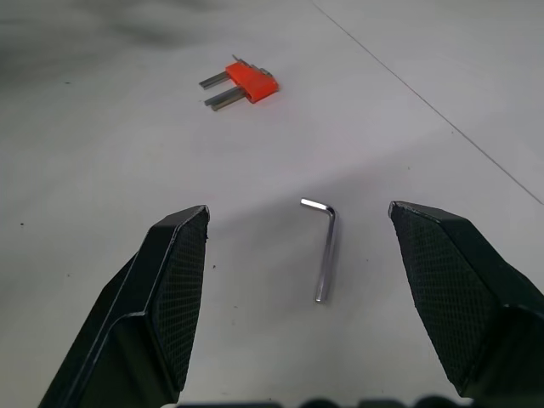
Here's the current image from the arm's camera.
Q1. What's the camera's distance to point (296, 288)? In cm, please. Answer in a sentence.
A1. The camera sees point (296, 288) at a depth of 19.8 cm.

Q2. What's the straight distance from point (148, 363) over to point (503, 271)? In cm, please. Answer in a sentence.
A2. Going straight from point (148, 363) to point (503, 271) covers 7.0 cm.

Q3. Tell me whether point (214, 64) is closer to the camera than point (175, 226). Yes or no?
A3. no

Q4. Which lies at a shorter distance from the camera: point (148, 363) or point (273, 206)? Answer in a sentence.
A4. Between point (148, 363) and point (273, 206), the one that comes first in depth is point (148, 363).

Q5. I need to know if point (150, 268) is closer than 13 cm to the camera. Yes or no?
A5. yes

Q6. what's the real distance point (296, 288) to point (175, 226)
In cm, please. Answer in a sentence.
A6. The Euclidean distance from point (296, 288) to point (175, 226) measures 13.4 cm.

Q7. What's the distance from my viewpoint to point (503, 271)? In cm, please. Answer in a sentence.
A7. The photo places point (503, 271) at a depth of 6.4 cm.

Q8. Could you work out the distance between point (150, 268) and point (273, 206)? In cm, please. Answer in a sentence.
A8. A straight line from point (150, 268) to point (273, 206) would be 17.4 cm long.

